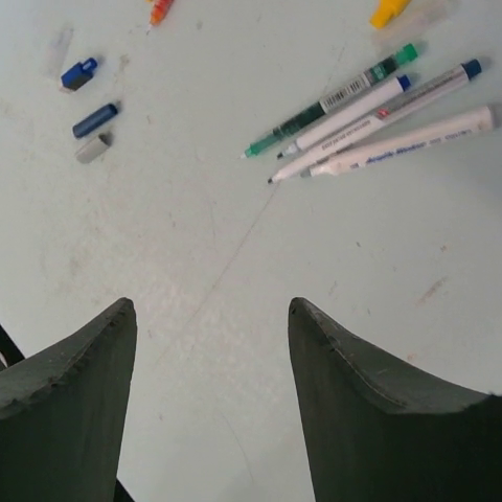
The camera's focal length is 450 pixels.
(1) To measure how far the small grey pen cap at (96, 145) is from the gripper, holding the tape's zero end at the gripper, which way would the tape run as seen from the camera, right or left?
[A] left
[B] right
Solution: A
(2) On a centred gripper, which side is a bumper pad against the small grey pen cap at (96, 145) least needed, left or right?
[A] right
[B] left
Solution: A
(3) Suppose someone stood far beyond both objects, looking straight back toward the camera. Which would be farther from them, the small grey pen cap at (96, 145) or the blue cap at (472, 67)?
[A] the small grey pen cap
[B] the blue cap
Solution: B
(4) Which is nearer to bumping into the bottom border of the picture: the blue cap at (472, 67) or the small grey pen cap at (96, 145)?
[A] the small grey pen cap
[B] the blue cap
Solution: A
